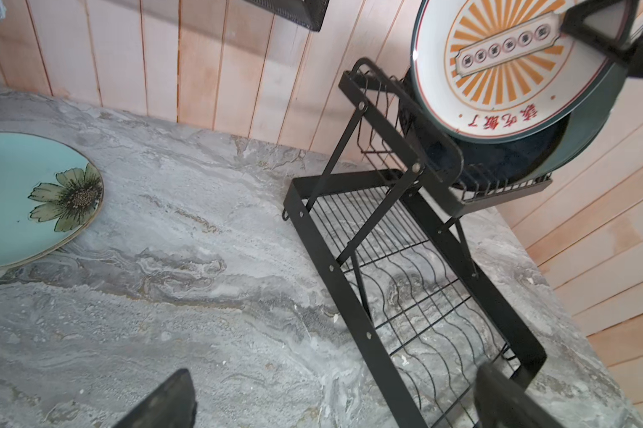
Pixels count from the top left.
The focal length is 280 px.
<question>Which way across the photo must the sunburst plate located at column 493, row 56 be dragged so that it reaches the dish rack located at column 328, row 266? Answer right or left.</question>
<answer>left</answer>
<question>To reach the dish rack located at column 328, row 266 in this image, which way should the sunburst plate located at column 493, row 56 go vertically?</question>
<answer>down</answer>
